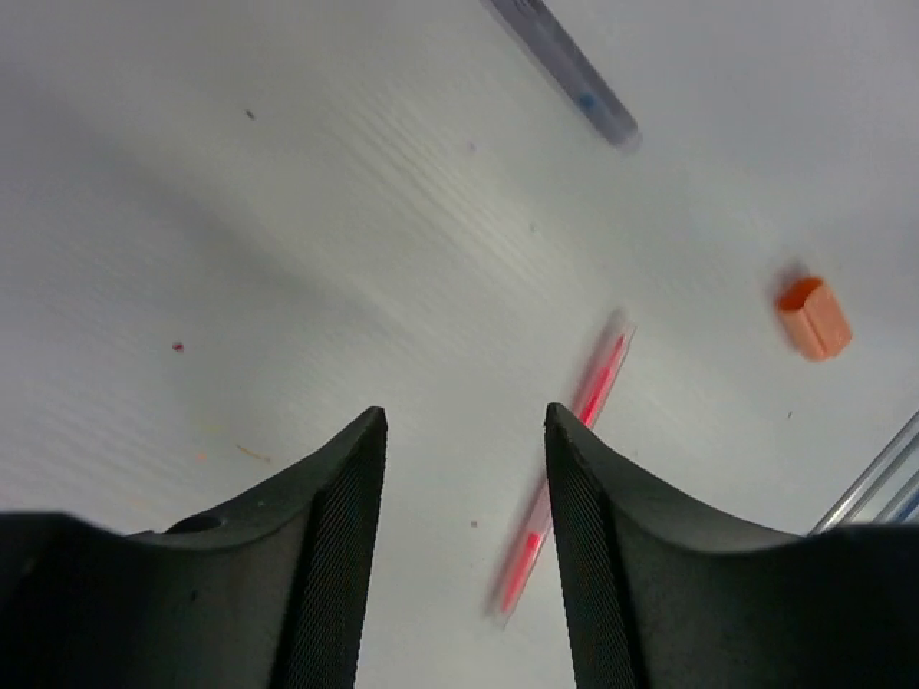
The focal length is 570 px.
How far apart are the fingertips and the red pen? 10.7 cm
